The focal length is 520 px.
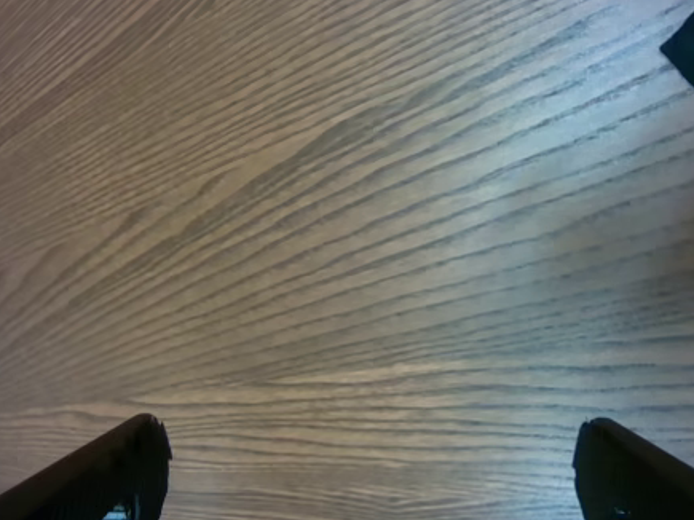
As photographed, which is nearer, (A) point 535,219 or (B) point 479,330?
(A) point 535,219

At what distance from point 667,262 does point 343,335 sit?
15.1 centimetres

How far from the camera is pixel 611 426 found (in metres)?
0.084

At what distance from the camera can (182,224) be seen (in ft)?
1.017

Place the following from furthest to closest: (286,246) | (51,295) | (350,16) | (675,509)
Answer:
1. (51,295)
2. (286,246)
3. (350,16)
4. (675,509)

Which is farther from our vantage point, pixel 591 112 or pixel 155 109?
pixel 155 109

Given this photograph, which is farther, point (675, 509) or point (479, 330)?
point (479, 330)

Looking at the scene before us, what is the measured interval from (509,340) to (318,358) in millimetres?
105

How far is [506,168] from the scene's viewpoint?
0.684 ft

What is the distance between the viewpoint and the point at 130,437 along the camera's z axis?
0.084 metres

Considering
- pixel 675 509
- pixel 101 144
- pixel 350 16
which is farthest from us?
pixel 101 144

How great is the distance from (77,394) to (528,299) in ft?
1.177

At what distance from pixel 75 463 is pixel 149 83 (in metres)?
0.269

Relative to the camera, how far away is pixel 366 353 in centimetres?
26.5

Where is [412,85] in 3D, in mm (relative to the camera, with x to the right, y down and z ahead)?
(28, -75, 221)

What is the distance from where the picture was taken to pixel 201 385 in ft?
1.098

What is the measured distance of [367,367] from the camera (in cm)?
26.6

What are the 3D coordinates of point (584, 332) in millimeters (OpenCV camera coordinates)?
(97, 30, 207)

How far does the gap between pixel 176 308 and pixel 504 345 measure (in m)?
0.205

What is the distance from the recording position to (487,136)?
0.209 metres

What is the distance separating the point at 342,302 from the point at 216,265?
85 mm

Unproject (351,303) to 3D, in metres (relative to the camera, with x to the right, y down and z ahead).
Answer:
(0.003, 0.022, 0.262)

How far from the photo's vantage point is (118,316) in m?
0.362
